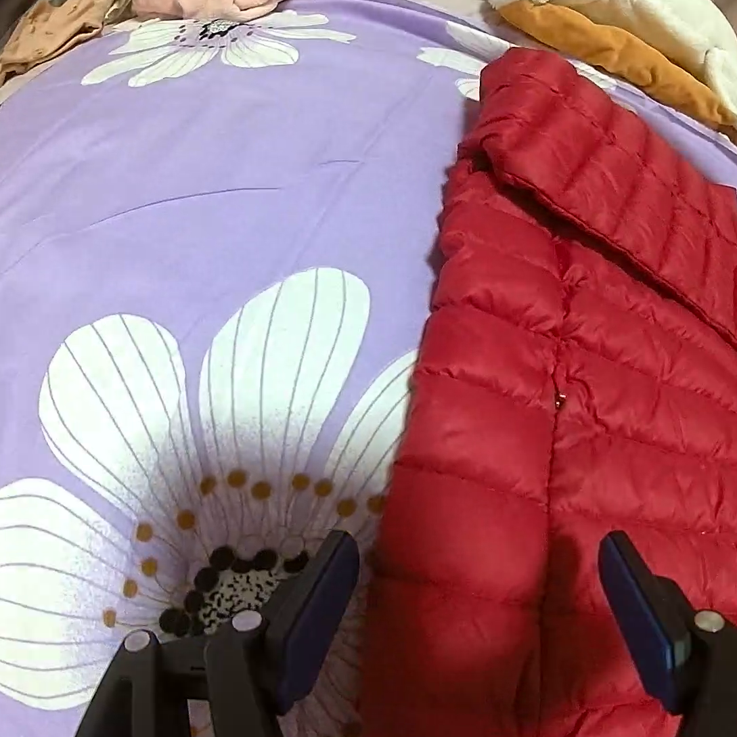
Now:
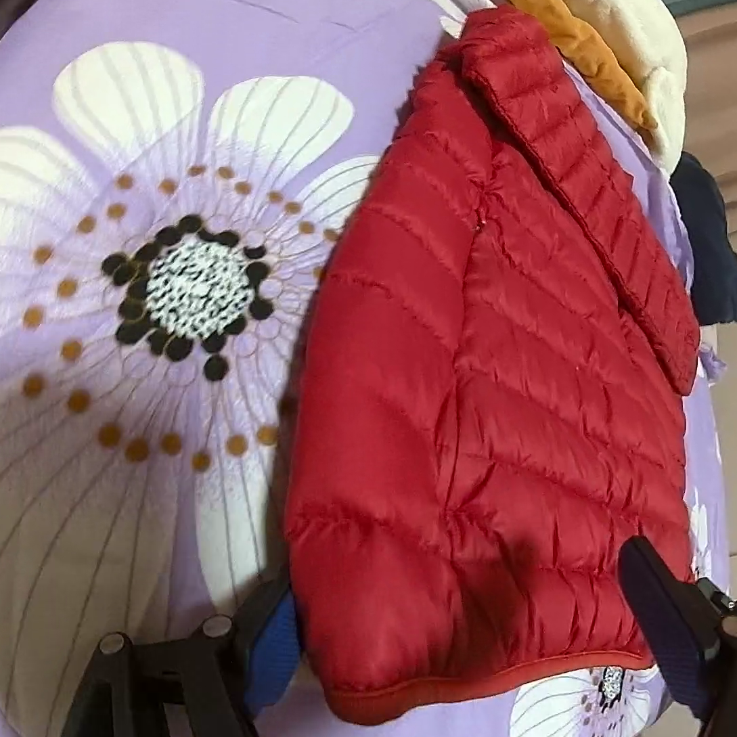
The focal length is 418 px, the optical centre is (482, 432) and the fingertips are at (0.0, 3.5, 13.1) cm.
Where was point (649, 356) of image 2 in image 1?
out of view
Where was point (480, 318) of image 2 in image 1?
[570, 541]
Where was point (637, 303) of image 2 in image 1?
out of view
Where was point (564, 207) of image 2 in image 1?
[669, 298]
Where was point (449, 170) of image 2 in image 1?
[504, 339]
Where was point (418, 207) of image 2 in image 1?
[472, 420]
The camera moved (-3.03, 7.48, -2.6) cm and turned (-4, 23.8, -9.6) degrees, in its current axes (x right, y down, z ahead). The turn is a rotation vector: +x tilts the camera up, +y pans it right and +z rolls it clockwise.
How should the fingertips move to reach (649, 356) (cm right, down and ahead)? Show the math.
Match in image 1: out of view, so can't triangulate
Depth ≈ 32.7 cm
Right of the camera ≈ 14.0 cm
Down from the camera ≈ -6.4 cm
Offset = (right, down, depth) - fingertips = (14.0, -6.4, 32.7) - (0.0, 3.5, 13.1) = (14.0, -9.9, 19.6) cm
Between the fingers? no
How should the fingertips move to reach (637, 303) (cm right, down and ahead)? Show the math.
Match in image 1: out of view, so can't triangulate
Depth ≈ 31.2 cm
Right of the camera ≈ 12.6 cm
Down from the camera ≈ -10.5 cm
Offset = (right, down, depth) - fingertips = (12.6, -10.5, 31.2) - (0.0, 3.5, 13.1) = (12.6, -14.0, 18.1) cm
Between the fingers? no
